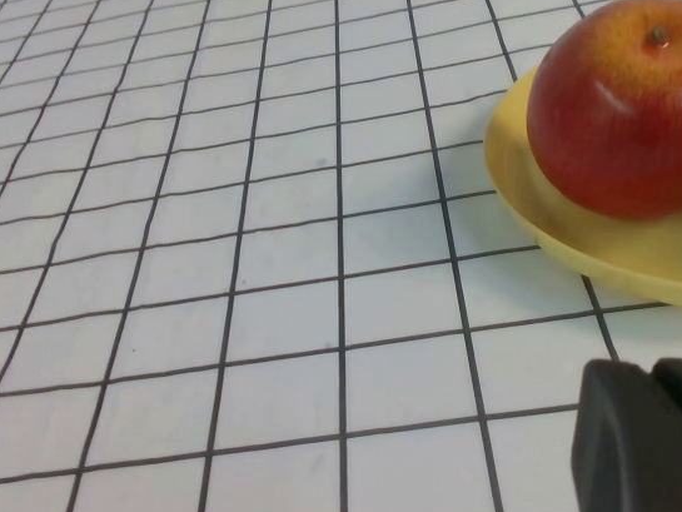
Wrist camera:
Of the two, the spot at (148, 50) and the spot at (98, 168), the farther is the spot at (148, 50).
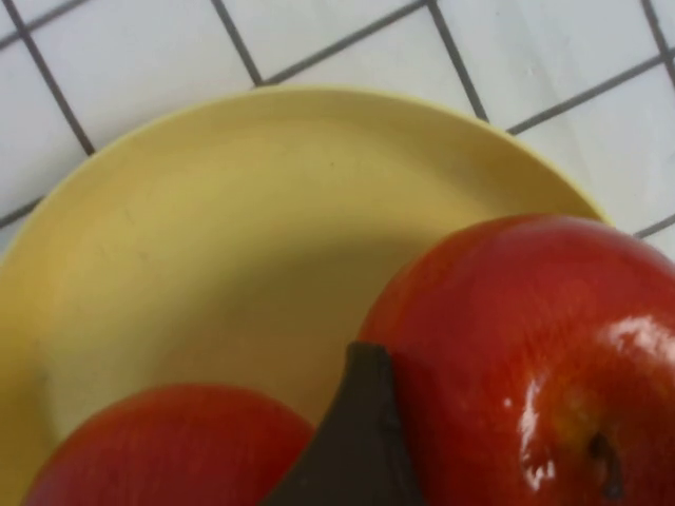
Of the two, the spot at (560, 370) and the spot at (336, 293), the farther is the spot at (336, 293).
